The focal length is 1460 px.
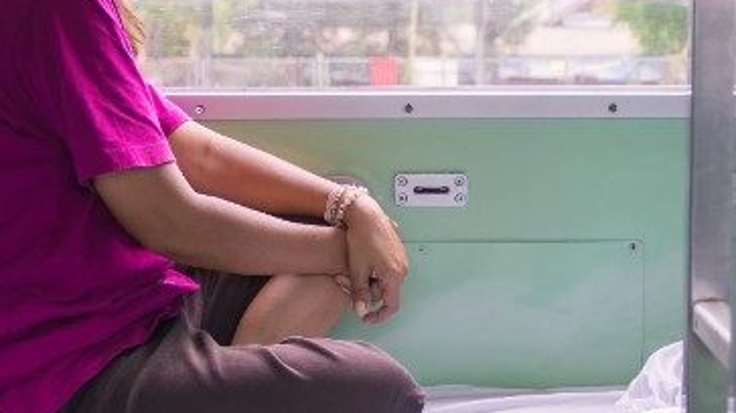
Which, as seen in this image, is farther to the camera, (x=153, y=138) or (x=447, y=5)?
(x=447, y=5)

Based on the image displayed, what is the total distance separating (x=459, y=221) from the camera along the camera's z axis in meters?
2.94

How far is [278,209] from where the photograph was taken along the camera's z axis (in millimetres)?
2654

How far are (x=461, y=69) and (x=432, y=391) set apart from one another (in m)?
0.66

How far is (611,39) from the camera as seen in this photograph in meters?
3.02

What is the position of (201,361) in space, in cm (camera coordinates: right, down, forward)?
(-24, 23, 214)

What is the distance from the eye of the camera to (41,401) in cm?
215

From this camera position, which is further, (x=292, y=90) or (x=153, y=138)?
(x=292, y=90)

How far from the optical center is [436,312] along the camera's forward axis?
9.66 feet

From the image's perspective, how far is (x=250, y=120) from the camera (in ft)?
9.66

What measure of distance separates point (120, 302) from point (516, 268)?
3.22 ft

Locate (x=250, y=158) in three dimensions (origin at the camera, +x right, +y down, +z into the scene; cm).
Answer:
(-21, -9, 268)

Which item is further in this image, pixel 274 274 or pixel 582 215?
pixel 582 215

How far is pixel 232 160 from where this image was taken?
2.68 metres

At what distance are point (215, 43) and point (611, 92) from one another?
2.70 feet

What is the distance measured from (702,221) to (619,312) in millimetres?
1270

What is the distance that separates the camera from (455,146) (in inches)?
115

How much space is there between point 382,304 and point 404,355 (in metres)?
0.43

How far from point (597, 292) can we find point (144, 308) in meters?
1.07

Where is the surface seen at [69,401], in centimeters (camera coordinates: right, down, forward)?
(-43, 29, 216)

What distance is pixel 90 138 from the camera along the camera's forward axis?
2093mm
